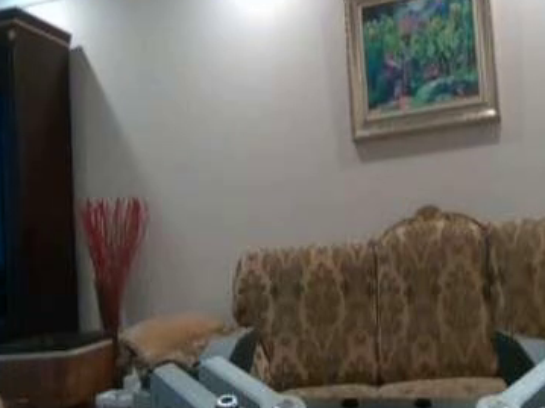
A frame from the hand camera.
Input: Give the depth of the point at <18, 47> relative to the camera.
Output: 10.0 feet.
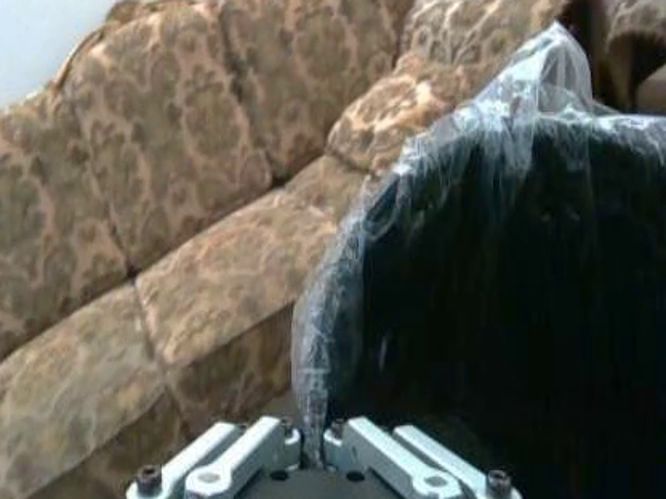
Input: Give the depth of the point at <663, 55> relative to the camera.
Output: 4.9 feet.
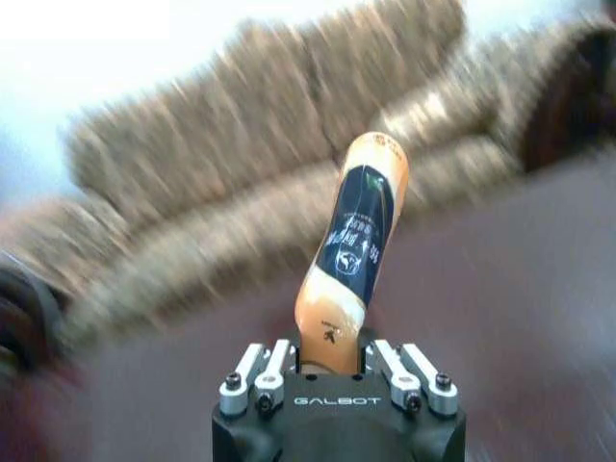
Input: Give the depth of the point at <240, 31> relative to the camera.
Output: 5.6 feet.
